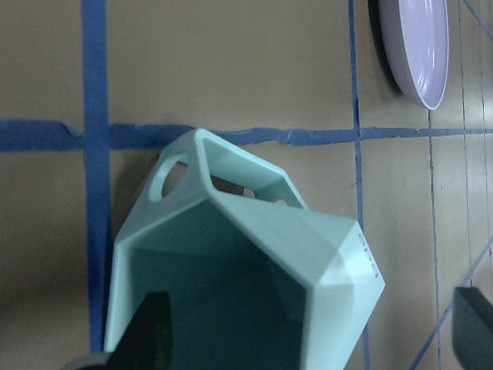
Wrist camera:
**Figure out whether the lavender plate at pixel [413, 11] lies left or right of the hand.
[1] right [2] left**
1

**Along the viewing direction, how far away is the lavender plate?
[1] 138 millimetres [2] 266 millimetres [3] 509 millimetres [4] 976 millimetres**
3

